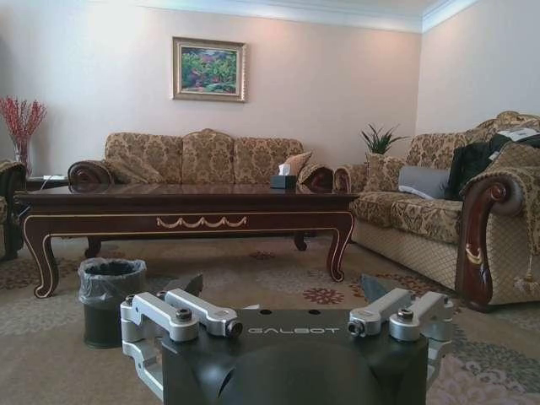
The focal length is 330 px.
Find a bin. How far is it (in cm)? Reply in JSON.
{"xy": [110, 299], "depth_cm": 114.4}
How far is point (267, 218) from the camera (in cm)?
175.3
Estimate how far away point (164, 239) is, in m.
2.779
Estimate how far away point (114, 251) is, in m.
2.434
